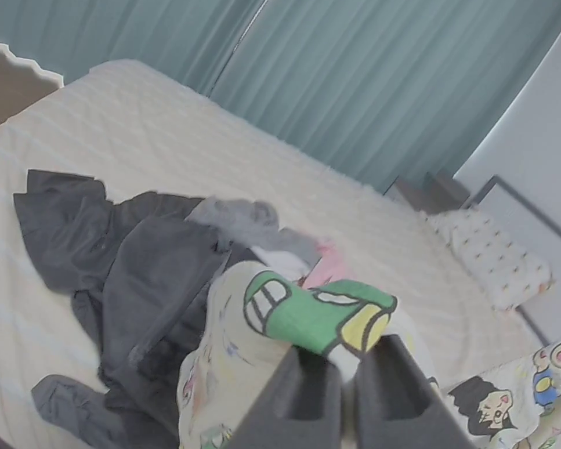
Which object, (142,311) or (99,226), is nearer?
(142,311)

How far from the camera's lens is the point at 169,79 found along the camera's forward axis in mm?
1065

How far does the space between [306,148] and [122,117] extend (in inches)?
40.94

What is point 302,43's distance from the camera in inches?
48.59

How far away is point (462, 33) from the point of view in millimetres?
1218

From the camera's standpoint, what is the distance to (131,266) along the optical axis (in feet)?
1.283

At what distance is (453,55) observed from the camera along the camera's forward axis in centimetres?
129.9

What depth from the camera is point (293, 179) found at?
105.3 centimetres

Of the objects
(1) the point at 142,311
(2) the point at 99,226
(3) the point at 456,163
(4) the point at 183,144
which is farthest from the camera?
(3) the point at 456,163

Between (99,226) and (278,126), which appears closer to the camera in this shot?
(99,226)

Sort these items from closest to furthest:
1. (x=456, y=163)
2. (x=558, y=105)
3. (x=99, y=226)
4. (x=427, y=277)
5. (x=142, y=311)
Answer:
(x=142, y=311) < (x=99, y=226) < (x=427, y=277) < (x=558, y=105) < (x=456, y=163)

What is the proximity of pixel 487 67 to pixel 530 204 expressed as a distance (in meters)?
0.878

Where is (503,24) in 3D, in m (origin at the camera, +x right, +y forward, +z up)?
(1.288, 1.171, 1.129)

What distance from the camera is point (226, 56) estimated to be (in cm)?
123.7

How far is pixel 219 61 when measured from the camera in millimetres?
1250

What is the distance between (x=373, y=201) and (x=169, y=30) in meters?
1.220

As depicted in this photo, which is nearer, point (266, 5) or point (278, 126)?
point (266, 5)

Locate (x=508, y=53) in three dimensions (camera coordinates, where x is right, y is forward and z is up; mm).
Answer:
(1393, 1292, 1005)

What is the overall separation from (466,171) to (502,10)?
109.4 cm

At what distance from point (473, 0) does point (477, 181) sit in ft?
3.739

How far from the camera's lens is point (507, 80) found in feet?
4.647

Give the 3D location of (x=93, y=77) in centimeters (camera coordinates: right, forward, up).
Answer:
(-58.4, 78.1, 39.8)

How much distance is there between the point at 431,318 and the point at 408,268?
0.216 meters
